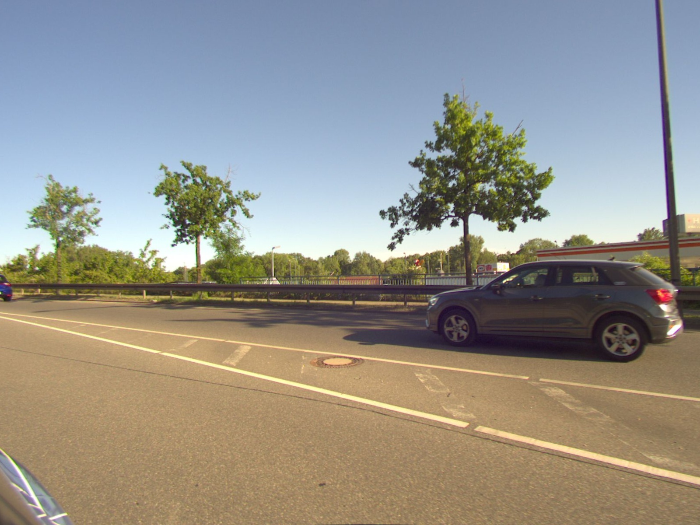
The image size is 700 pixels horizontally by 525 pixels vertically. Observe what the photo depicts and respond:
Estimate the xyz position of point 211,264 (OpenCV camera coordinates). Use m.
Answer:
(-7.72, 0.10, 24.79)

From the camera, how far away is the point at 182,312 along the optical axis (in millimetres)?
14973

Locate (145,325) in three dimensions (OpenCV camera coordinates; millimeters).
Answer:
(-5482, 1634, 11967)

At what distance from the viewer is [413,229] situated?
1415cm

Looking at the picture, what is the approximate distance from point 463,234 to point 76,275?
3614cm

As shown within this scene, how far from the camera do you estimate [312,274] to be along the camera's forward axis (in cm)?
2195

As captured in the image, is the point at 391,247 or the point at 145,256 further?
the point at 145,256

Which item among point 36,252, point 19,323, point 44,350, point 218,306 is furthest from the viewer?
point 36,252

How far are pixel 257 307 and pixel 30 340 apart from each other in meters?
7.49

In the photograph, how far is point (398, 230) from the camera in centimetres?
1431

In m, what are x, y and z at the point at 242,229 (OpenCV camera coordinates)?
(-5.52, -1.67, 22.82)

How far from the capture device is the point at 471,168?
44.8 feet

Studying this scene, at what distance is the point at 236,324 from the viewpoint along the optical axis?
11.7m

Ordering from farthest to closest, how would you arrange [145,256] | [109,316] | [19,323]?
[145,256] → [109,316] → [19,323]

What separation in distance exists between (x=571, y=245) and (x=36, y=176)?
95.1ft

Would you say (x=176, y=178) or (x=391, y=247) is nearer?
(x=391, y=247)

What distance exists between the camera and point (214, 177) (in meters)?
20.5

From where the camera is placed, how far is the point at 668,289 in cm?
594

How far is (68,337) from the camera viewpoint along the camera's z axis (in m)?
10.0

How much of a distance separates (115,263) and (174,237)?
763 inches

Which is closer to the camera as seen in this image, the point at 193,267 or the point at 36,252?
the point at 193,267

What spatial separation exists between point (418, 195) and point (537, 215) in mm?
3664

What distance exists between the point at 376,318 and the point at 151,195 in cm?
1138
